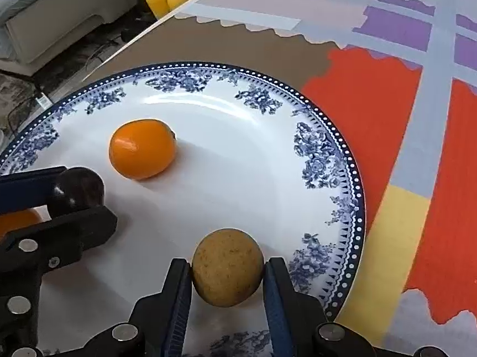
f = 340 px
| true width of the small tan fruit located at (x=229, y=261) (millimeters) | 24 |
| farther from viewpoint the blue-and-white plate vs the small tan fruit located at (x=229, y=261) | blue-and-white plate |
